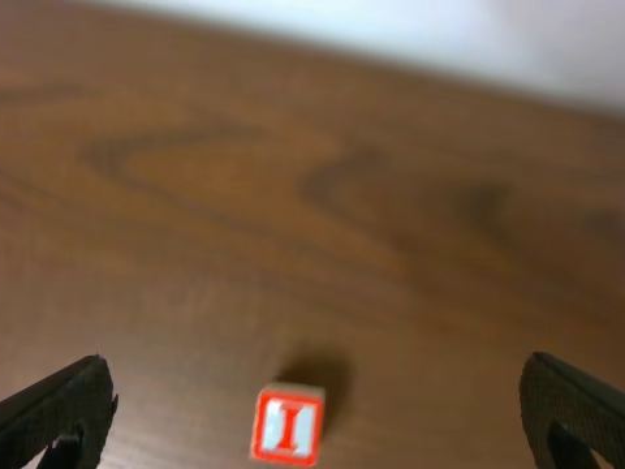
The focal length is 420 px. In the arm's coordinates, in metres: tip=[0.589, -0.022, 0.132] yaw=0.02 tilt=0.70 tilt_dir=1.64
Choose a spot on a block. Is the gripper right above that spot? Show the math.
Block: at (292, 403)
Where the gripper would land: (319, 364)
Offset right in the picture ≈ -0.012 m
Offset up in the picture ≈ -0.017 m
Picture right, in the arm's axes = (cos(yaw), sin(yaw)) = (cos(0.02), sin(0.02)) = (1.000, 0.020)
Picture up, in the arm's axes = (-sin(yaw), cos(yaw)) = (-0.020, 1.000)
Move = offset right × picture right + offset up × picture up = -0.012 × (1.000, 0.020) + (-0.017) × (-0.020, 1.000) = (-0.012, -0.017) m
Target = tip + move = (0.589, -0.022) + (-0.012, -0.017) = (0.577, -0.039) m
Length of the move = √((-0.012)² + (-0.017)²) = 0.021 m
Lined up (within 0.02 m)? 0.021 ≥ 0.02, so no
